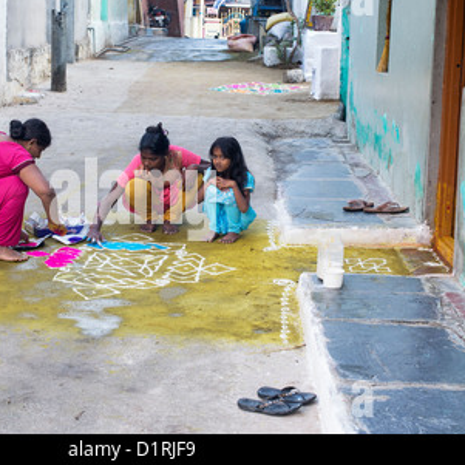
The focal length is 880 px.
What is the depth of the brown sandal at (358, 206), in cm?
600.8
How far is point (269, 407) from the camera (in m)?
3.092
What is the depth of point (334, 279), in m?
4.141
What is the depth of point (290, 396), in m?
3.189
